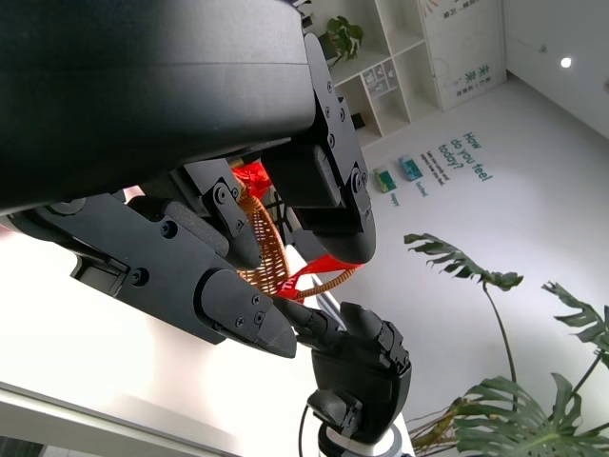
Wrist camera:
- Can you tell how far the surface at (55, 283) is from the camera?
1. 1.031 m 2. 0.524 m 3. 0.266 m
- 3
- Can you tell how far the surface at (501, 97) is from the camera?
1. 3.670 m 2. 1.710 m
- 1
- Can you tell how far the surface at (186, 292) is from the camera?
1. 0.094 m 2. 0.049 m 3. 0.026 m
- 1
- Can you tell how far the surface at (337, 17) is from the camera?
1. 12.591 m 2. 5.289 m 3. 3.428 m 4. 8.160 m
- 3
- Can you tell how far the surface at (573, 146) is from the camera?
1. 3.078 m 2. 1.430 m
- 1
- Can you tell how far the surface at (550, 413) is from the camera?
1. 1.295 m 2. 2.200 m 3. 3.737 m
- 2
